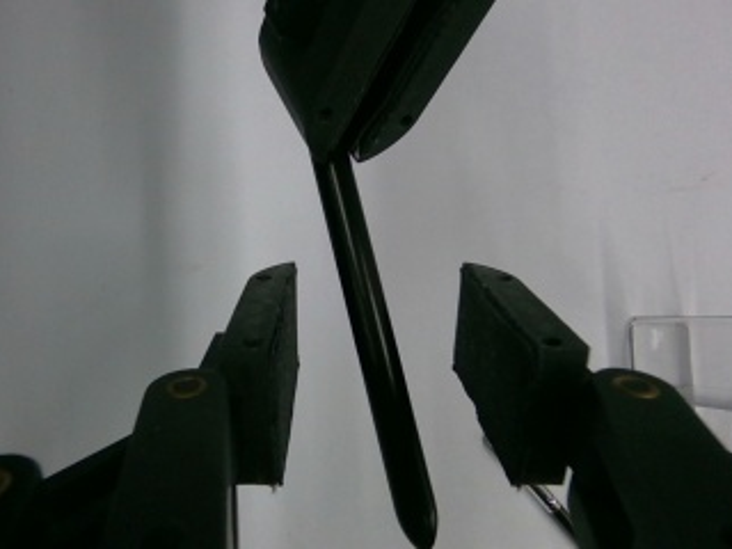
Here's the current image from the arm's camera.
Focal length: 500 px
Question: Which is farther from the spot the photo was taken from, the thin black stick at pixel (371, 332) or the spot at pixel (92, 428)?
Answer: spot at pixel (92, 428)

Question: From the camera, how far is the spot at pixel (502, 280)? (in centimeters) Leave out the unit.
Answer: 9

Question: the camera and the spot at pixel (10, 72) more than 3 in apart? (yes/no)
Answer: Yes

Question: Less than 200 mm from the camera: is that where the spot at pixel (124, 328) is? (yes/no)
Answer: Yes

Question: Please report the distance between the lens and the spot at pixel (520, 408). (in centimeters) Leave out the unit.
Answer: 8

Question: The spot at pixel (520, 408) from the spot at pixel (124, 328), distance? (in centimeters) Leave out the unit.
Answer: 13

